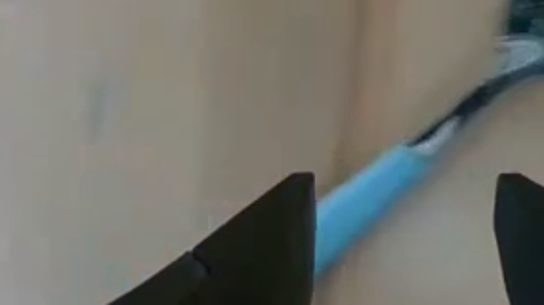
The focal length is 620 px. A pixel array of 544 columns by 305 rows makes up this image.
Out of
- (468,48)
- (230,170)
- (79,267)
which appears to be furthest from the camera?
(79,267)

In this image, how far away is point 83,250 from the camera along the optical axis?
0.546 feet

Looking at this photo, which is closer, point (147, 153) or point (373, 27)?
point (373, 27)

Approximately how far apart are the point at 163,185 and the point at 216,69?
0.033m

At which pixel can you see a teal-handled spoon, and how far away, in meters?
(537, 69), 0.122 meters

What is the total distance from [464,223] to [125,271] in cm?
8.7

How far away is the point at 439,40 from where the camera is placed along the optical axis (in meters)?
0.125

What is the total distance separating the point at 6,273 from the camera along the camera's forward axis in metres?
0.174

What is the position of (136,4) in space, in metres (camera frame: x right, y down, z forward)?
(-0.029, -0.032, 0.135)

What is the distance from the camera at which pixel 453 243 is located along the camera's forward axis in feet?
0.474

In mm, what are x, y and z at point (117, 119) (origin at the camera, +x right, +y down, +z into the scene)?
(-35, -8, 148)

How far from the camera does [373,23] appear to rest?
126mm

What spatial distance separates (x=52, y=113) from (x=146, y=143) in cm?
2.3

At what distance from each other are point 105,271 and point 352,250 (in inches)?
2.52

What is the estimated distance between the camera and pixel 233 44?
135 mm

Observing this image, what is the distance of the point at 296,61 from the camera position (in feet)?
0.438

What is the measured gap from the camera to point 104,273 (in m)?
0.169

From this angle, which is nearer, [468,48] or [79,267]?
[468,48]
